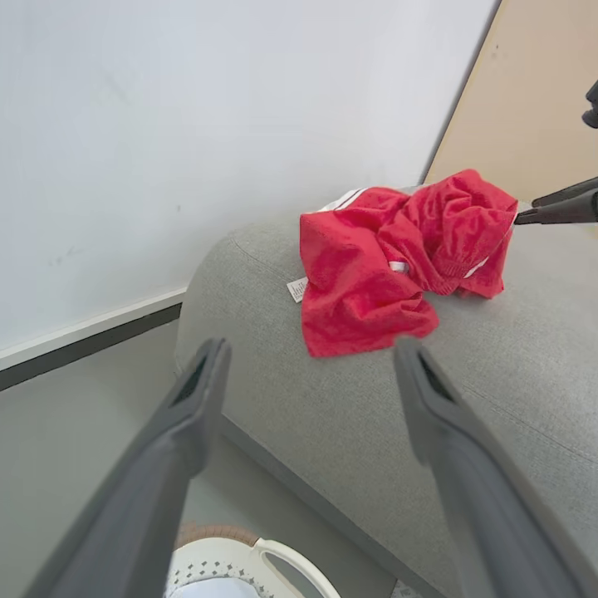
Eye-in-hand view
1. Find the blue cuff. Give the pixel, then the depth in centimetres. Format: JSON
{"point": null, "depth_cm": null}
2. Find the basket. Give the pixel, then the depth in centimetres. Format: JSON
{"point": [237, 556], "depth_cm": 39}
